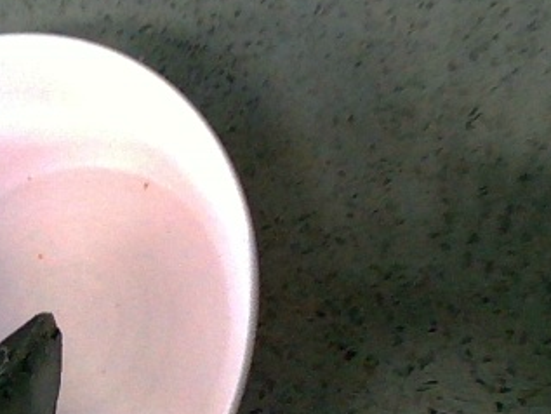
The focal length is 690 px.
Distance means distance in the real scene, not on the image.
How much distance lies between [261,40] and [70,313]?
9.0cm

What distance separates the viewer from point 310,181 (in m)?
0.179

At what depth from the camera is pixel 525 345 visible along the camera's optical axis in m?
0.157

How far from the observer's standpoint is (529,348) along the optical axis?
157 mm

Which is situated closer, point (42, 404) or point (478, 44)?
point (42, 404)

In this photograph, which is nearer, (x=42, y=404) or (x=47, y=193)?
(x=42, y=404)

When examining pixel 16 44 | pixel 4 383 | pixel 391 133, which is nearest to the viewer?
pixel 4 383

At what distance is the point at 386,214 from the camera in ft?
0.568

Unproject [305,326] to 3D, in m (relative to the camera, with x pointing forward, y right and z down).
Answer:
(0.168, 0.007, 0.029)

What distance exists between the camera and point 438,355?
16.0 centimetres

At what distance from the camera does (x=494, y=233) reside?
16.7 cm

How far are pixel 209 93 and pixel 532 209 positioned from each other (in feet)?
0.300

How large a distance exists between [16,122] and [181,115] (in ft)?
0.183

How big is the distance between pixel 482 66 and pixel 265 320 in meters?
0.087

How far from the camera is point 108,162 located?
189 millimetres

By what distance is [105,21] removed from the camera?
207 mm

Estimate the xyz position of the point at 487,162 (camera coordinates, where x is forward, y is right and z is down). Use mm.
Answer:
(172, 53, -11)

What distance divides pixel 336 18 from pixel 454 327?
0.091 m

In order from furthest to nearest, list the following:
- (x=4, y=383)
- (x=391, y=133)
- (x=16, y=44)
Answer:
(x=391, y=133) > (x=16, y=44) > (x=4, y=383)

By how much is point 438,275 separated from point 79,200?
0.096 meters

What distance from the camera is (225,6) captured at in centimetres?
20.2

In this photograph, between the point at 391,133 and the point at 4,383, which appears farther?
the point at 391,133

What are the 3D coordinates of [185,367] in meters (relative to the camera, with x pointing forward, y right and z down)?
(0.169, -0.022, 0.039)
